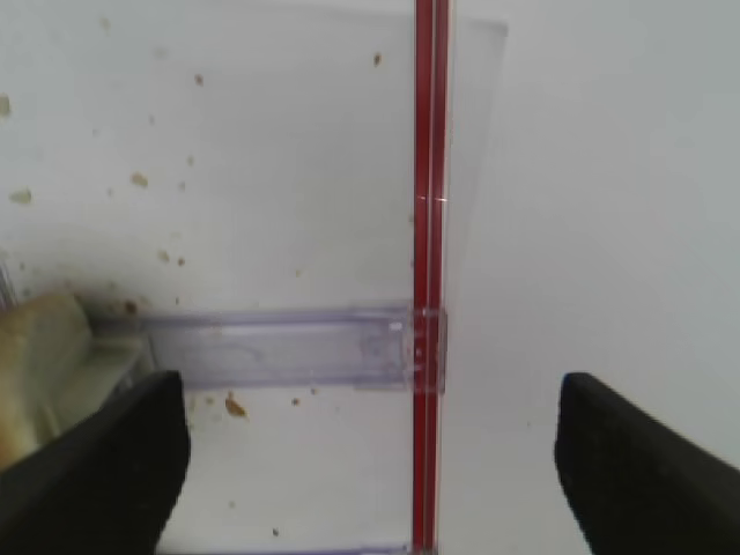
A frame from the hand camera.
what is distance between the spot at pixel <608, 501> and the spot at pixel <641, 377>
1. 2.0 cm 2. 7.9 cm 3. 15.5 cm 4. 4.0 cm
3
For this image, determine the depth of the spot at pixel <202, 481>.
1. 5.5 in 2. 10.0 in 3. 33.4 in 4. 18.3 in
2
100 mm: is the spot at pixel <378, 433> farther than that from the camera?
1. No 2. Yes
2
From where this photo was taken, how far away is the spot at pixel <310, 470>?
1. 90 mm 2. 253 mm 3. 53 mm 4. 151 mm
2
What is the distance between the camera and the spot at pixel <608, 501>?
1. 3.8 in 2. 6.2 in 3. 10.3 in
1
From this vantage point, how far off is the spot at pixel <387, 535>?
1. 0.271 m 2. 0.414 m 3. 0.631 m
1
